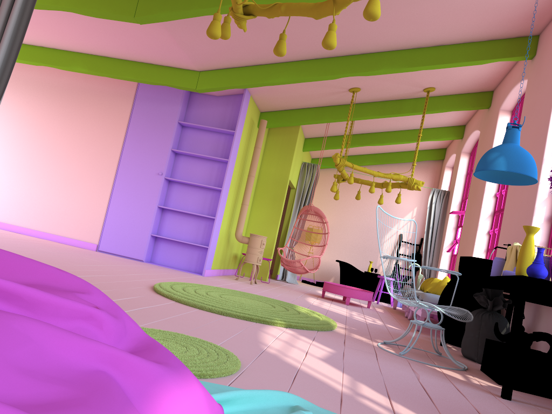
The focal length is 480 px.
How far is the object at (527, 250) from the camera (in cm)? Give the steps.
Endpoints: (532, 225), (523, 275)
True size ≈ 37.1 cm
Apparent size = √((532 - 523)² + (275 - 225)²) = 51 px
Depth = focal length × true size / apparent size = 480 × 37.1 / 51 = 349.2 cm
